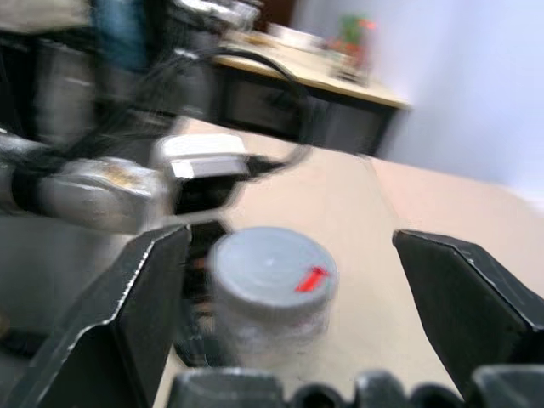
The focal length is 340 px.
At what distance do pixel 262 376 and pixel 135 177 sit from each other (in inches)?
9.99

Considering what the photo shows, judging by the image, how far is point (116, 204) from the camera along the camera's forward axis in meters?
0.272

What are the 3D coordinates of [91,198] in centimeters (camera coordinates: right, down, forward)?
(-14.4, -0.5, 27.3)

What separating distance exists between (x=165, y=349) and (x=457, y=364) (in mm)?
66

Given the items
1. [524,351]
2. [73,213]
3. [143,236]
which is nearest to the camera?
[524,351]

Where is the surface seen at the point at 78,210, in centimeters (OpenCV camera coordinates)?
(-15.8, 0.5, 27.9)

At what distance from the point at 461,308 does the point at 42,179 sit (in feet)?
1.033

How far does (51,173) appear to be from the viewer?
0.280 metres

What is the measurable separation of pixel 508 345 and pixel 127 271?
0.240 feet

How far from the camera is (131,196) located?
0.266 m

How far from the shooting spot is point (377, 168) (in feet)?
2.247

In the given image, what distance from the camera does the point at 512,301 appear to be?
0.200 feet

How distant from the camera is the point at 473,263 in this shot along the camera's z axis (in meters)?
0.070

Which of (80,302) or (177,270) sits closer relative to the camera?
(80,302)

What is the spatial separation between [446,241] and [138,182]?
0.243 meters

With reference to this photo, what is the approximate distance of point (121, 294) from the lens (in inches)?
2.39

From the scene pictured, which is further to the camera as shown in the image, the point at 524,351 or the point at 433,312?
the point at 433,312

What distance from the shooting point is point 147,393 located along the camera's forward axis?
0.216 ft

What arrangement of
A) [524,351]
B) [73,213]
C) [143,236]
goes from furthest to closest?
[73,213] → [143,236] → [524,351]

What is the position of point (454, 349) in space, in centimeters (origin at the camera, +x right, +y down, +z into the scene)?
(4.2, 3.2, 7.4)

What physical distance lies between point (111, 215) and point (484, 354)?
0.273m

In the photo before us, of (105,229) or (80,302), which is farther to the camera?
(105,229)

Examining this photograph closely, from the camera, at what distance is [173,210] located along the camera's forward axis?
0.257 m
